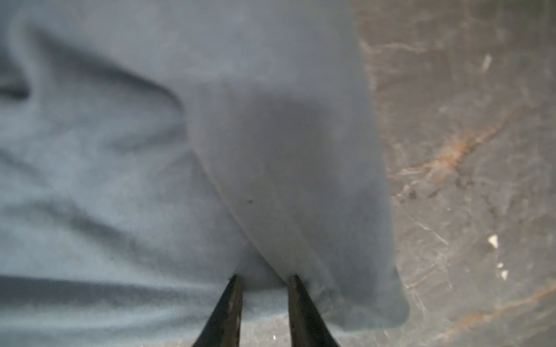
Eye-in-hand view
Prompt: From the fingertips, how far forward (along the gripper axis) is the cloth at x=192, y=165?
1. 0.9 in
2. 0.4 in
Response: 2

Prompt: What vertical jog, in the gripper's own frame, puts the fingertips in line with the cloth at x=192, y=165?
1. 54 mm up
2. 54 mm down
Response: 1

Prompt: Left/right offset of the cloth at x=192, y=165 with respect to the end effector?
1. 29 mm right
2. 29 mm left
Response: 2

